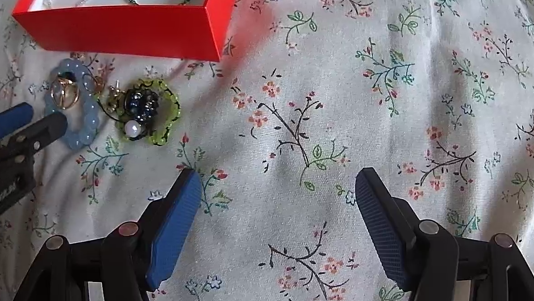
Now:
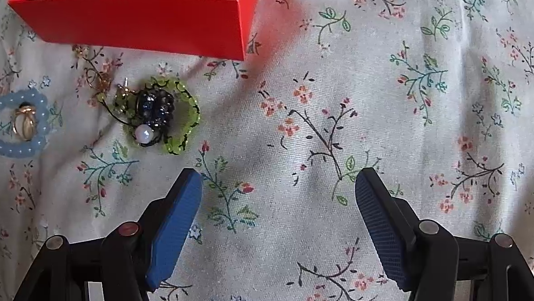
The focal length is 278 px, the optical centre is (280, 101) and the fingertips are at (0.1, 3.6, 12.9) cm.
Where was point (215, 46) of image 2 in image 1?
[192, 49]
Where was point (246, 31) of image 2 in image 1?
[220, 35]
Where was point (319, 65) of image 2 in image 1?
[286, 62]
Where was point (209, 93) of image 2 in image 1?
[188, 91]
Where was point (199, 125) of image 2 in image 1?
[179, 119]
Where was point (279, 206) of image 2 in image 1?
[251, 191]
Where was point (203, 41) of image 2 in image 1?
[182, 45]
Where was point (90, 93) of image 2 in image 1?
[87, 95]
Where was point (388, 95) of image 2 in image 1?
[354, 88]
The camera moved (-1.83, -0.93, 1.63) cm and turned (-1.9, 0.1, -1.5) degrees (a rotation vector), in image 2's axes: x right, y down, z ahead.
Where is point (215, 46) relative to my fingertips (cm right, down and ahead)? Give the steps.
In image 1: (192, 49)
Lens distortion: small
Without the rotation = (192, 49) rotated by (1.9, -0.1, 1.5) degrees = (192, 37)
Parallax in x = 192 − 215 = -23 px
Pixels from centre = 192 − 280 = -88 px
Depth = (focal length × move right − pixels from centre × move ahead) ÷ parallax = (278 × (-1.83) − (-88) × 1.63) ÷ (-23) = (-508.74 − (-143.44)) ÷ (-23) = -365.3 ÷ (-23) = 15.9 cm
Right of the camera ≈ -3.9 cm
Down from the camera ≈ -3.3 cm
From the fingertips = (right, down, depth) − fingertips = (-3.9, -3.3, 15.9) − (0.1, 3.6, 12.9) = (-4.0, -6.9, 3.0) cm
Between the fingers? no
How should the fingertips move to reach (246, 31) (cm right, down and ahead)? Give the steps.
In image 1: (220, 35)
Lens distortion: small
Without the rotation = (220, 35) rotated by (1.9, -0.1, 1.5) degrees = (221, 24)
Parallax in x = 221 − 246 = -25 px
Pixels from centre = 221 − 280 = -59 px
Depth = (focal length × move right − pixels from centre × move ahead) ÷ parallax = (278 × (-1.83) − (-59) × 1.63) ÷ (-25) = (-508.74 − (-96.17)) ÷ (-25) = -412.57 ÷ (-25) = 16.5 cm
Right of the camera ≈ -2.1 cm
Down from the camera ≈ -4.3 cm
From the fingertips = (right, down, depth) − fingertips = (-2.1, -4.3, 16.5) − (0.1, 3.6, 12.9) = (-2.2, -7.9, 3.6) cm
Between the fingers? no
